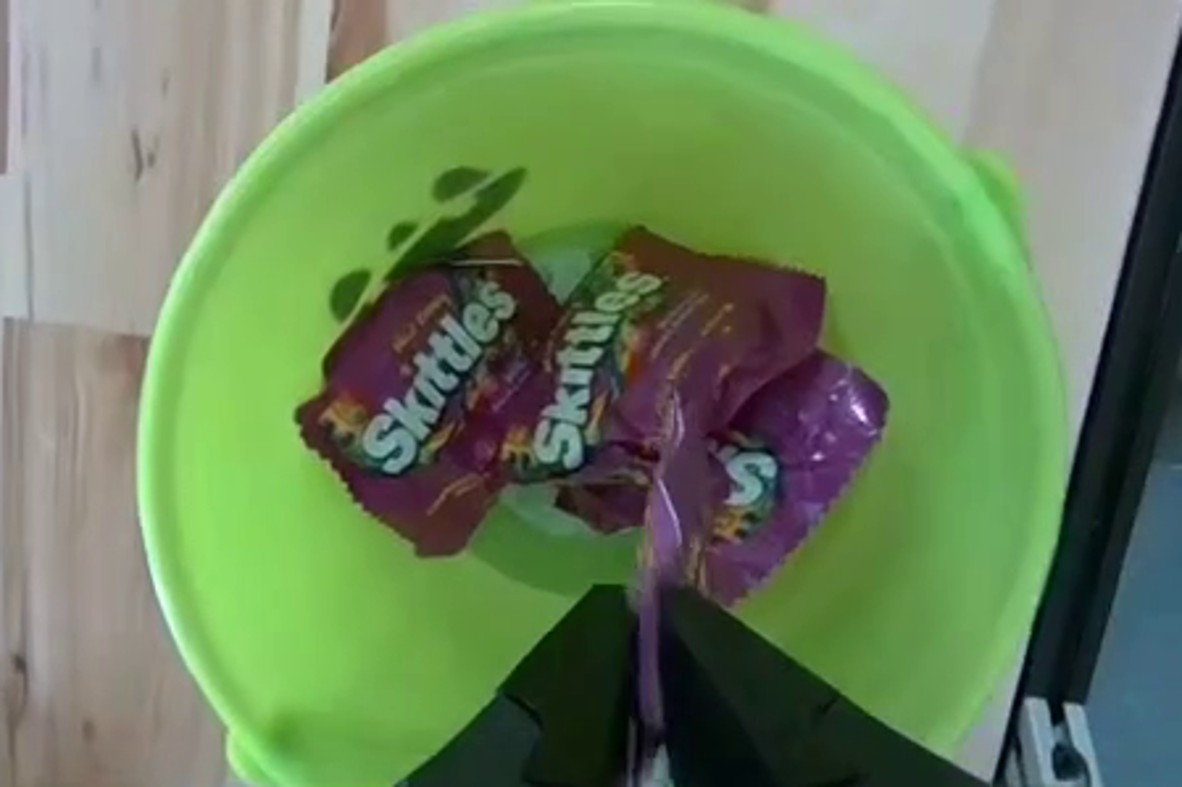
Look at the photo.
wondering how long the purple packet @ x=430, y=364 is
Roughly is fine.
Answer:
~7 centimeters
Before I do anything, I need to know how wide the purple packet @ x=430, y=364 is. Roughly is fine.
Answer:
~4 centimeters
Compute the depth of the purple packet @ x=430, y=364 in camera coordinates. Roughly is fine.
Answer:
~20 centimeters
